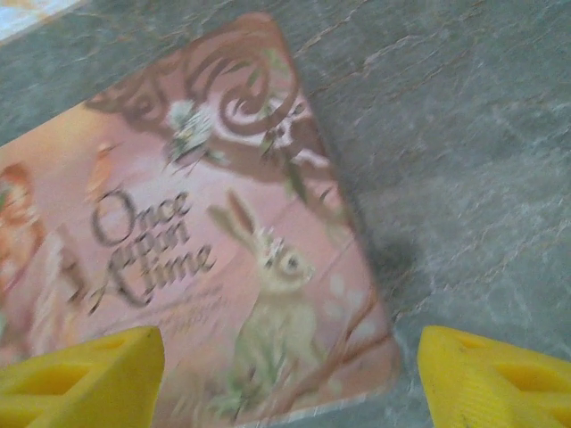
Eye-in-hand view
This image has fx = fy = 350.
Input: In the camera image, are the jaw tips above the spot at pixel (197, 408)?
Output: yes
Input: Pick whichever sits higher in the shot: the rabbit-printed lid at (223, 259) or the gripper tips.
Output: the rabbit-printed lid at (223, 259)
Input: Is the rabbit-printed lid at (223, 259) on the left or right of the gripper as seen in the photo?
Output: left
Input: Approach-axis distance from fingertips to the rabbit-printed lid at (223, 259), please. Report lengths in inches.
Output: about 2.3 inches
